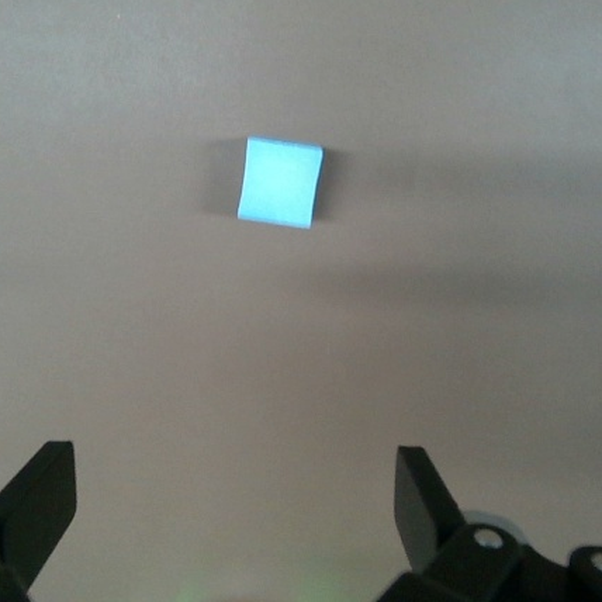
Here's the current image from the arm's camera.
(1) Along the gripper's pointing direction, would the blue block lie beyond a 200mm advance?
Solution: yes
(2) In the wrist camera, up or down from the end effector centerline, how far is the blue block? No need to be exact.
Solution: up by 117mm
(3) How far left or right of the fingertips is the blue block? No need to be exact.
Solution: right by 18mm
